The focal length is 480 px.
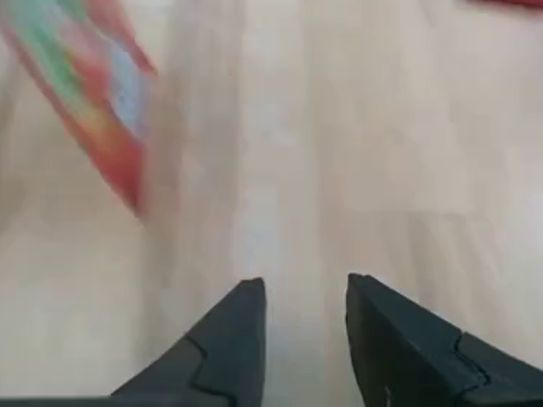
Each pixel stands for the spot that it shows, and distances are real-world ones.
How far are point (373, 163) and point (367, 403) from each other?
7.4cm

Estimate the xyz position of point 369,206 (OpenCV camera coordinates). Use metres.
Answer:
(0.028, 0.001, 0.138)

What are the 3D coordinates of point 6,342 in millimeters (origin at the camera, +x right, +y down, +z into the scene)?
(-62, 33, 110)

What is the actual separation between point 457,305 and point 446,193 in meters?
0.034

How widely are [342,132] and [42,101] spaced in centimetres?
9.3

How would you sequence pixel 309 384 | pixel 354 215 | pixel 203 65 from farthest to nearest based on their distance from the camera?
pixel 203 65 → pixel 354 215 → pixel 309 384

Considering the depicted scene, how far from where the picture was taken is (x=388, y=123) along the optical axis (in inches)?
6.03

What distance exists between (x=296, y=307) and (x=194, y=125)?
63 mm

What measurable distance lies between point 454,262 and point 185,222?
0.074 m

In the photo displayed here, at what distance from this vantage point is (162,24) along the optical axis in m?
0.166

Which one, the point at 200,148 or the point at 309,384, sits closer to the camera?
the point at 309,384

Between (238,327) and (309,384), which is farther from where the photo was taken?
(309,384)

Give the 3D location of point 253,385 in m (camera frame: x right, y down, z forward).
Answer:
(-0.003, 0.029, 0.077)

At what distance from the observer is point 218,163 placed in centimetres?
14.0

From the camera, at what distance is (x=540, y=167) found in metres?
0.151

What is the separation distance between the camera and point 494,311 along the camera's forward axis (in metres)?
0.126

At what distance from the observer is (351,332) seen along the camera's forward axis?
100 mm

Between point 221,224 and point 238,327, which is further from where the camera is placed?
point 221,224

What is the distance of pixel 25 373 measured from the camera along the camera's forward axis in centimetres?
10.8

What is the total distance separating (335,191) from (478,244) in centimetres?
4.2

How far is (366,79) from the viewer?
162 mm

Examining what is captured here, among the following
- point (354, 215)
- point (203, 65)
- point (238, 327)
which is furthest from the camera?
point (203, 65)

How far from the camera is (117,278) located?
121 millimetres
